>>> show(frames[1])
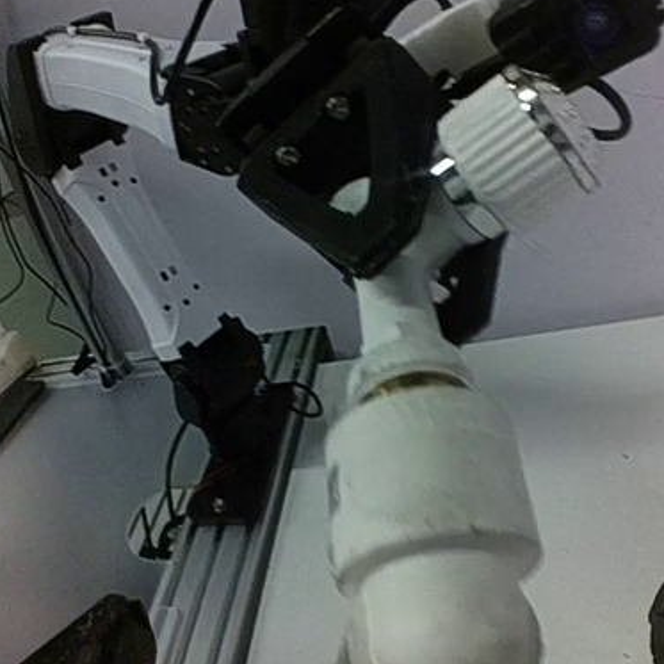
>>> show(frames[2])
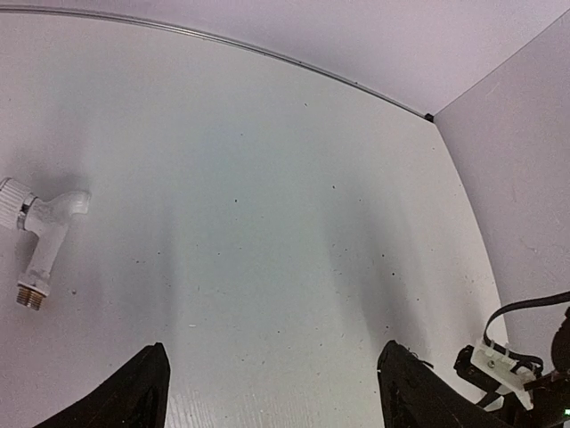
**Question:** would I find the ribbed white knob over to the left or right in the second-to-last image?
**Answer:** right

